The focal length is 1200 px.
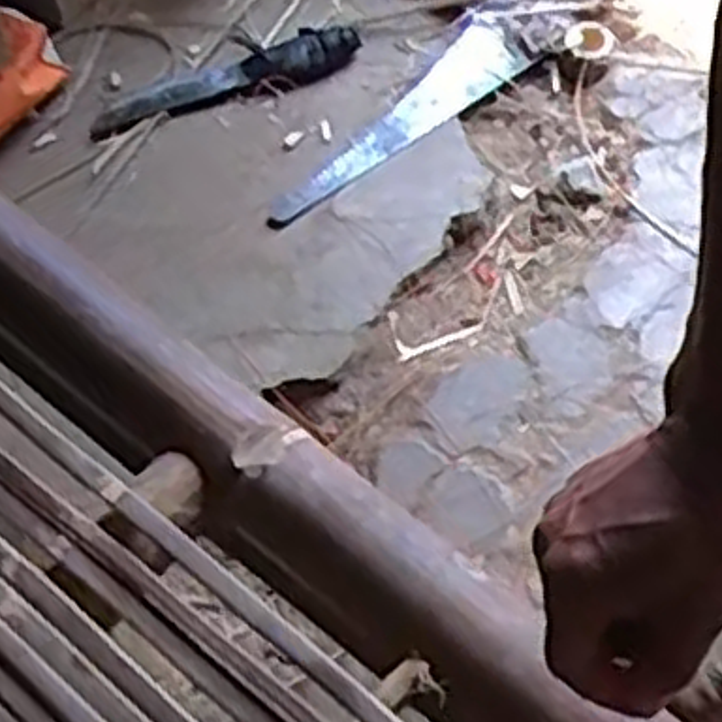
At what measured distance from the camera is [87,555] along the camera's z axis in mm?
685

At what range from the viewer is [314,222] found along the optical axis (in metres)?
1.202

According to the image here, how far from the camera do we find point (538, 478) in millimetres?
1068

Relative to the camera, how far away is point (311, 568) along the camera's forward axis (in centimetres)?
67.2

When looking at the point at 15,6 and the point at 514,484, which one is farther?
the point at 15,6

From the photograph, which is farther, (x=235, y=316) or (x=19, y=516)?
(x=235, y=316)

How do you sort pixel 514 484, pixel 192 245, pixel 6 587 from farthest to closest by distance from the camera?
pixel 192 245 > pixel 514 484 > pixel 6 587

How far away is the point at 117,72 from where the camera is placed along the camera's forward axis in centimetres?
130.2

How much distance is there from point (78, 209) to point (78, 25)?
0.788 feet

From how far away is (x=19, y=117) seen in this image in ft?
4.106

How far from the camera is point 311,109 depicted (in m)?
1.265

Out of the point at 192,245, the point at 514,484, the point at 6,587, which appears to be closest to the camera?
the point at 6,587

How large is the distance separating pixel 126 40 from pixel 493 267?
487mm

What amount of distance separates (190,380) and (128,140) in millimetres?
585

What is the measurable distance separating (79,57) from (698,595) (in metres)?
1.048

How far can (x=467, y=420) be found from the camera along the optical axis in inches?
43.10

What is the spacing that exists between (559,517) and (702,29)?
1024mm

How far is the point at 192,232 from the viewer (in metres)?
1.194

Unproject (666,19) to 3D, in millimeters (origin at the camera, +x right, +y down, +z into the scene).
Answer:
(349, -390, 1335)

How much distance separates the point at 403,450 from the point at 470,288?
0.675ft

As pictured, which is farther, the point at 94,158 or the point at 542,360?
the point at 94,158

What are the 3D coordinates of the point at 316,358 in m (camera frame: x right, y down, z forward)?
(-0.040, -0.003, 1.120)

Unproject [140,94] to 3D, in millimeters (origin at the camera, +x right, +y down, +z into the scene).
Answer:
(-232, -282, 1282)
